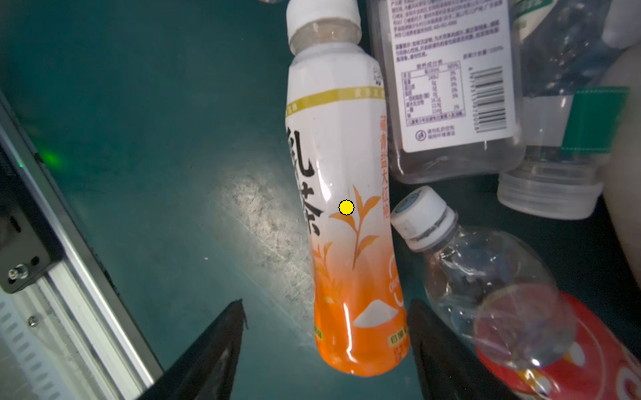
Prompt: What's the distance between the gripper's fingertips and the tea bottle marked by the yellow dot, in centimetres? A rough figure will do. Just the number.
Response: 4

